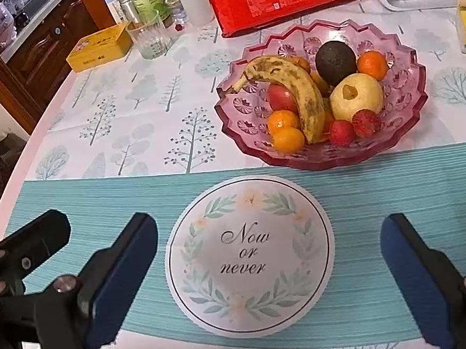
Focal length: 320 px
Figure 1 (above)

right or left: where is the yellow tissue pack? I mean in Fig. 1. left
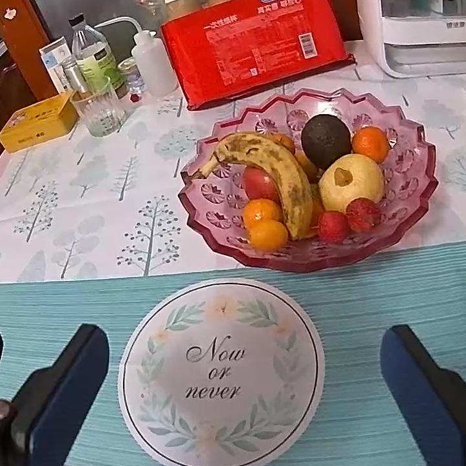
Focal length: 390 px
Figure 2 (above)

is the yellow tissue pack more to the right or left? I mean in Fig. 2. left
